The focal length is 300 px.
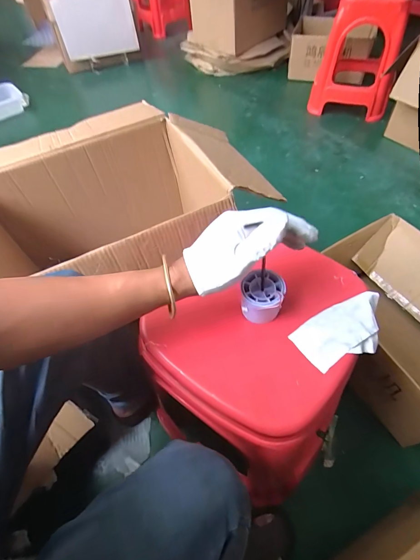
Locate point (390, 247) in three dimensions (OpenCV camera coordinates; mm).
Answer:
(475, -85, 782)

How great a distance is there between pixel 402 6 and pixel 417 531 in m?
1.600

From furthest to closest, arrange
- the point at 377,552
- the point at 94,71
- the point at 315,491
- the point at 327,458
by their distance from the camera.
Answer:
the point at 94,71, the point at 315,491, the point at 327,458, the point at 377,552

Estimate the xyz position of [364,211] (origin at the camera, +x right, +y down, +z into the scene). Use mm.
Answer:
(566, -249, 1093)

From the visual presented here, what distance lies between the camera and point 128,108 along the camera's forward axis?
84.7cm

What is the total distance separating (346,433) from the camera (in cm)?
69.7

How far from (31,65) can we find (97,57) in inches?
18.93

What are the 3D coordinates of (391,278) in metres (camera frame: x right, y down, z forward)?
(0.476, -0.002, 0.781)

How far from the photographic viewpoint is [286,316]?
396 millimetres

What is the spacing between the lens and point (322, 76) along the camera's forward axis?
4.712 feet

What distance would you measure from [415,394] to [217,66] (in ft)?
6.379

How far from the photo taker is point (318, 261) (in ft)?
1.461

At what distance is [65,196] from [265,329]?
682mm

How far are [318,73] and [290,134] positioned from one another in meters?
0.355

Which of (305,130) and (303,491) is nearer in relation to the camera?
(303,491)

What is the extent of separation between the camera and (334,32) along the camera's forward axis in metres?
1.257

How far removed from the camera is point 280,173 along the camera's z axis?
127.7cm

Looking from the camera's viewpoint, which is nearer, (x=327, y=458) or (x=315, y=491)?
(x=327, y=458)

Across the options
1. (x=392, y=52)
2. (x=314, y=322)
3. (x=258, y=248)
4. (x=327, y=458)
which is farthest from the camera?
(x=392, y=52)

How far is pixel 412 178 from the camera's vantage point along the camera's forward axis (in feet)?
3.823

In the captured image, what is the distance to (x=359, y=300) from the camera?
0.390 metres

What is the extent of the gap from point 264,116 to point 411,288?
3.757 feet

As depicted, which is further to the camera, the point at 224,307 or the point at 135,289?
the point at 224,307
